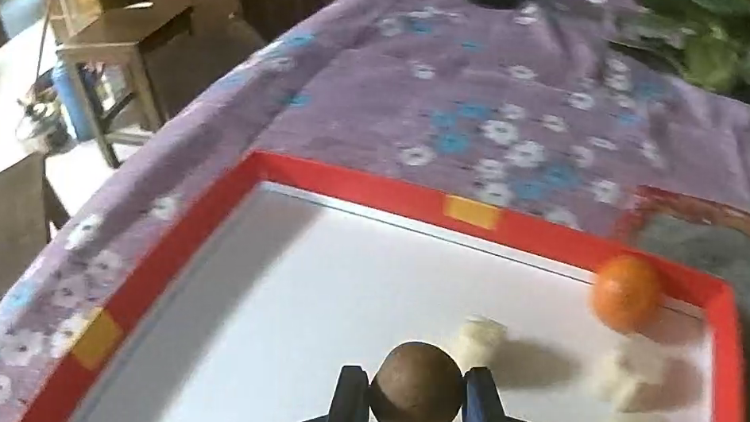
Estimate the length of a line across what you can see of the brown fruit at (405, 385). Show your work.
True size: about 2.2 cm
Edge pixels: (377, 371), (457, 412)
Size in the image = sqrt((457 - 377)^2 + (412 - 371)^2) = 90 px
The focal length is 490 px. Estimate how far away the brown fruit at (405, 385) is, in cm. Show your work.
Depth = focal length * true size / size in the image = 490 * 2.2 / 90 = 12.0 cm
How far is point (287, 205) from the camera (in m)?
0.26
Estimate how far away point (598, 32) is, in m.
0.43
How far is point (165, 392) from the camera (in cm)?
18.6
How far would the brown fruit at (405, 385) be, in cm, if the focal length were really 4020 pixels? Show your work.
Depth = focal length * true size / size in the image = 4020 * 2.2 / 90 = 98.3 cm
